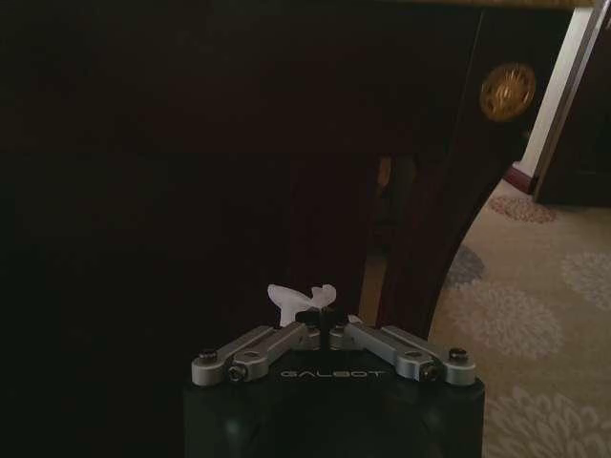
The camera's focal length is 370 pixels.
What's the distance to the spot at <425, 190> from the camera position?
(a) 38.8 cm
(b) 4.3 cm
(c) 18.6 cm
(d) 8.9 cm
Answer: (a) 38.8 cm
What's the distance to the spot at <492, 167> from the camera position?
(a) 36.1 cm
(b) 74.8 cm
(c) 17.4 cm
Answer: (a) 36.1 cm
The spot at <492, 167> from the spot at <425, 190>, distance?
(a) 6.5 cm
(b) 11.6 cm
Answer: (a) 6.5 cm
